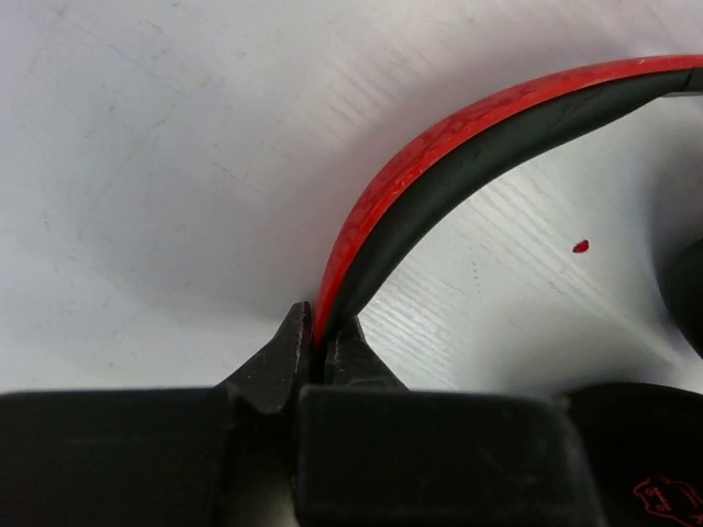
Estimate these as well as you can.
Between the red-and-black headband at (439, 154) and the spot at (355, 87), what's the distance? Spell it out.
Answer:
four centimetres
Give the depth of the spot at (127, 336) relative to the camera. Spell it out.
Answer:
fifteen centimetres
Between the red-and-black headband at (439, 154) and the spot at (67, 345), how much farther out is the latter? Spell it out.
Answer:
five centimetres
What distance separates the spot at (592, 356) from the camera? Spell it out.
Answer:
seventeen centimetres
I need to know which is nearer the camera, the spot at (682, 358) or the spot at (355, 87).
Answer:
the spot at (355, 87)
